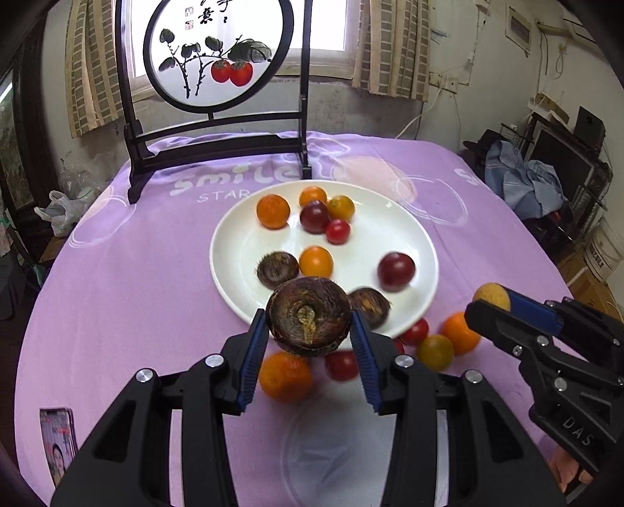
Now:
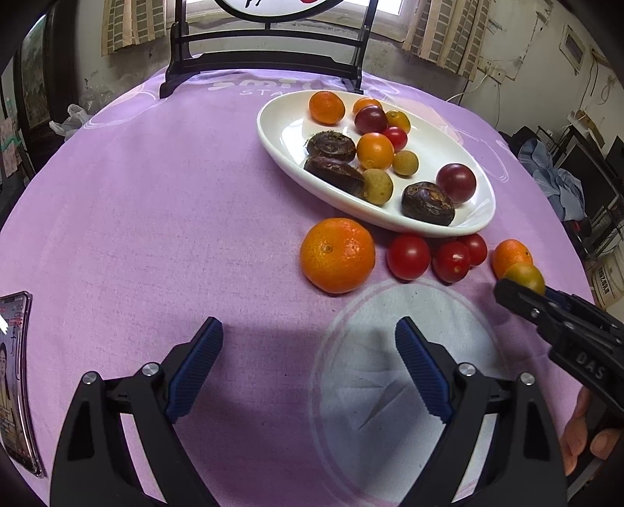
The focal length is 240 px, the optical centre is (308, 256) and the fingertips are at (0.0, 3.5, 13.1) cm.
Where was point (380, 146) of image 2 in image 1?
[318, 260]
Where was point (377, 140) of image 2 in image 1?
[315, 254]
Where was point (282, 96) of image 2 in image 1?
[231, 210]
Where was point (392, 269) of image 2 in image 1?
[333, 375]
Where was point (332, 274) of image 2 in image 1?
[282, 393]
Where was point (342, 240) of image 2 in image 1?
[283, 372]
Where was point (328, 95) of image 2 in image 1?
[271, 201]
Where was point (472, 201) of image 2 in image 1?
[414, 283]
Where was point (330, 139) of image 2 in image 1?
[274, 264]
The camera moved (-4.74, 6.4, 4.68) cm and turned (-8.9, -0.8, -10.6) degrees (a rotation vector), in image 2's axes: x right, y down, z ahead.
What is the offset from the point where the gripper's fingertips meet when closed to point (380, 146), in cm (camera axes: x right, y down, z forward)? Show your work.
Same point in image 1: (318, 260)
Lens distortion: too large to triangulate
Depth by eye ≈ 18.4 cm
Right of the camera ≈ 6.2 cm
Down from the camera ≈ -9.4 cm
Offset = (right, down, depth) − fingertips = (6.2, -9.4, 18.4) − (0.0, 3.5, 13.1) = (6.2, -12.9, 5.3) cm
Would the fingertips close on that exact spot? no
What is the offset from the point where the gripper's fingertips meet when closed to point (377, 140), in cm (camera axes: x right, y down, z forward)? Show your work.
Same point in image 1: (315, 254)
Lens distortion: too large to triangulate
Depth by eye ≈ 18.4 cm
Right of the camera ≈ 6.0 cm
Down from the camera ≈ -10.0 cm
Offset = (right, down, depth) − fingertips = (6.0, -10.0, 18.4) − (0.0, 3.5, 13.1) = (6.0, -13.5, 5.3) cm
Would the fingertips close on that exact spot? no
